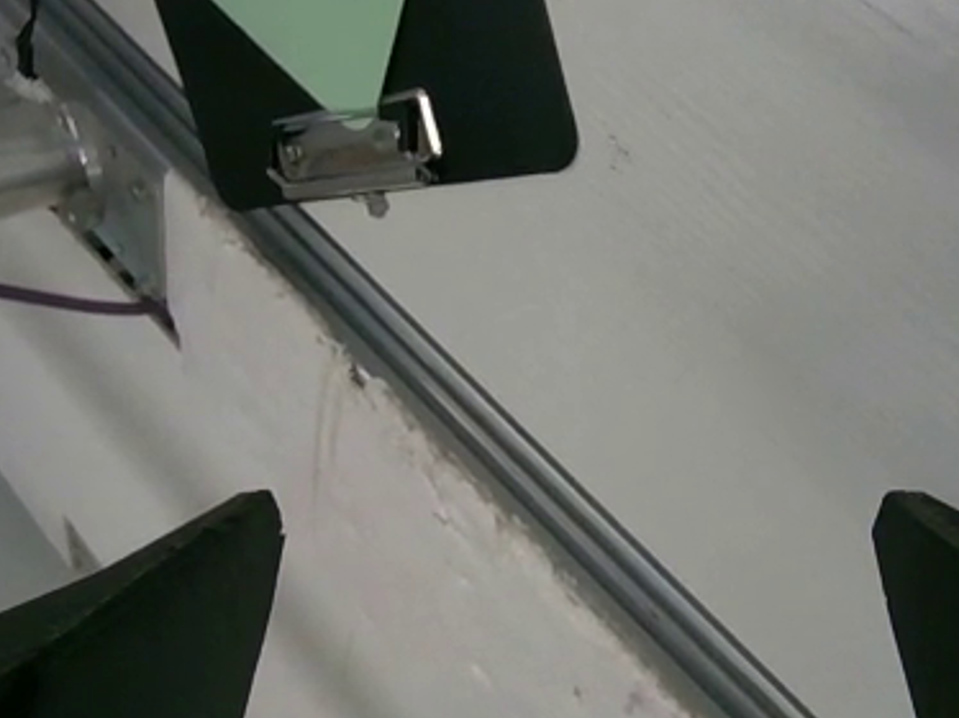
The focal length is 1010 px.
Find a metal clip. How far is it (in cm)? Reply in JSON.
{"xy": [332, 155], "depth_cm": 34.8}
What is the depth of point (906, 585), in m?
0.136
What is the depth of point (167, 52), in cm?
41.2
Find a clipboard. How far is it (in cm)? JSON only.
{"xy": [378, 60], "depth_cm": 31.2}
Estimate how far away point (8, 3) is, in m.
0.490
